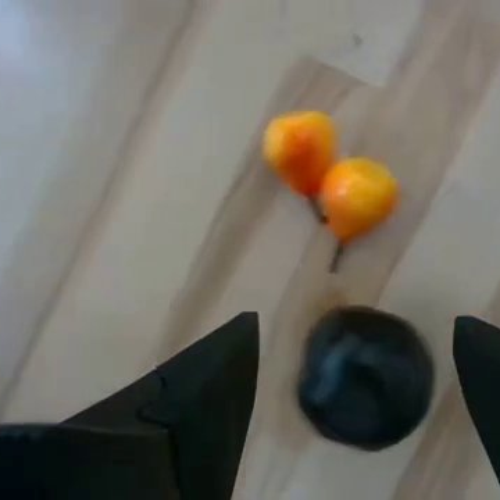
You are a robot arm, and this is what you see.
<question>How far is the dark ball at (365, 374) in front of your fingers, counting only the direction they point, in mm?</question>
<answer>35 mm.</answer>
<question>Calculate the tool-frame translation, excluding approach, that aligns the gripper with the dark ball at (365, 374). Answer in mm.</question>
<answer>7 mm to the right; 36 mm down.</answer>
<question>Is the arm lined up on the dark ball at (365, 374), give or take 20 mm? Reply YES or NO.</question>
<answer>NO</answer>
